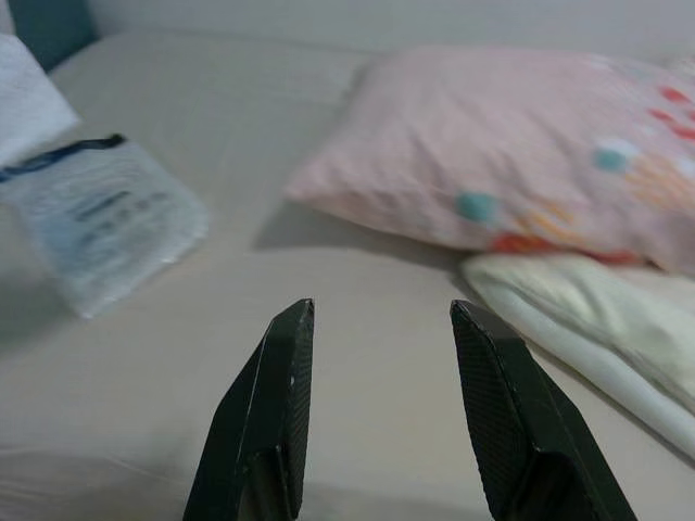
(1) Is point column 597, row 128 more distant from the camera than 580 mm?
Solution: no
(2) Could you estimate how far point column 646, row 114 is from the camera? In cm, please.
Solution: Maybe 43.4 cm.
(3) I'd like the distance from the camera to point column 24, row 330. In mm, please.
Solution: Looks like 433 mm.
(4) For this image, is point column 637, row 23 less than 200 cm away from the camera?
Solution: yes
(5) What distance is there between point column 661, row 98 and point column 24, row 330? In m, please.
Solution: Looks like 0.682 m.
